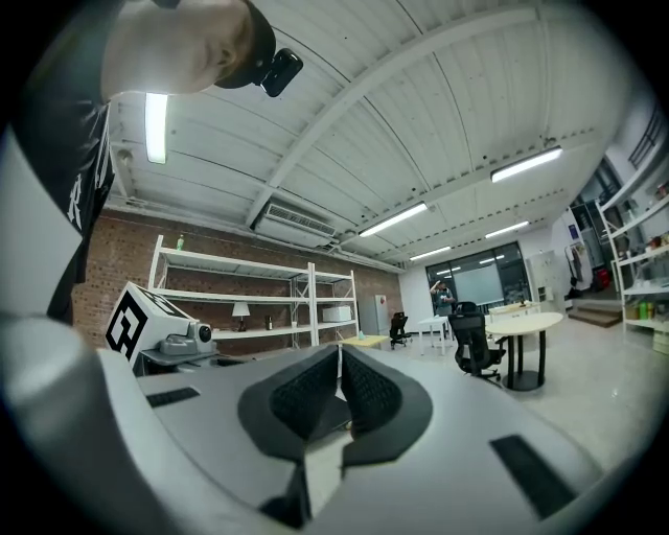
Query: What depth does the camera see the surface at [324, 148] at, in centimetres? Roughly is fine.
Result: 157 centimetres.
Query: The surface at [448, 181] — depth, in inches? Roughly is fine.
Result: 81 inches.
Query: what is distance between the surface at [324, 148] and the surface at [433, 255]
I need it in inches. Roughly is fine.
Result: 235 inches.
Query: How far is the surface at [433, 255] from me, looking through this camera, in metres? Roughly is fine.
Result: 5.89 metres.
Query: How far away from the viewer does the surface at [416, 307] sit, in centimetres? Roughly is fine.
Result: 597 centimetres.
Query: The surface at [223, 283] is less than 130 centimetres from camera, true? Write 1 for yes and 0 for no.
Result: 0
